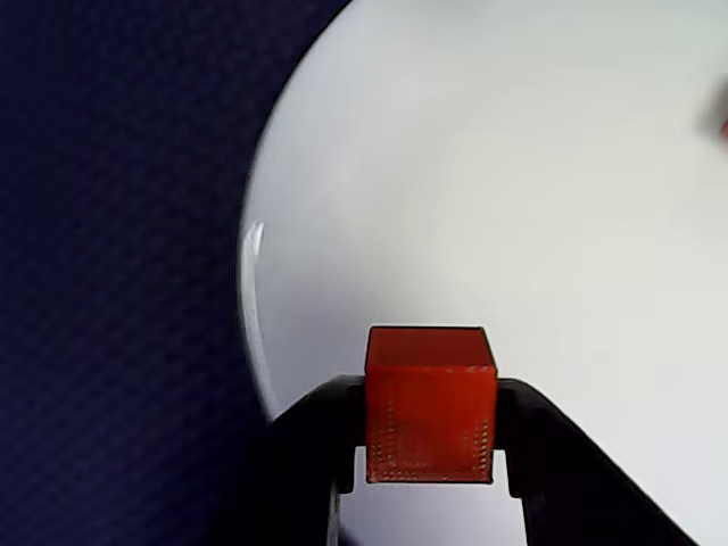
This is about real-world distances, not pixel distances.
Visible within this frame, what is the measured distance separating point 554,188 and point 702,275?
5.9cm

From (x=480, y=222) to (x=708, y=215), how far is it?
79 mm

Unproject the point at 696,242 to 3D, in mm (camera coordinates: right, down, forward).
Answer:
(95, -9, 187)

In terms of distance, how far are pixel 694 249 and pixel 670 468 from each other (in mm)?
76

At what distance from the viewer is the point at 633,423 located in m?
0.195

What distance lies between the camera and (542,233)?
0.661ft

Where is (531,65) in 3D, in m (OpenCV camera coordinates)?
(0.041, -0.069, 0.199)

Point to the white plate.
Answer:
(511, 171)

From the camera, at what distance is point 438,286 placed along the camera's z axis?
0.208 metres

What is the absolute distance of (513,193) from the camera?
203 millimetres

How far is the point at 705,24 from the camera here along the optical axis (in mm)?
180

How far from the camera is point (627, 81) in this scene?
19.1cm

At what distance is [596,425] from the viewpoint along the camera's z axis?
0.198 metres

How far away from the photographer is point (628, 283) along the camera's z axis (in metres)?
0.194

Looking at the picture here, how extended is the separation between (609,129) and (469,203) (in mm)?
54
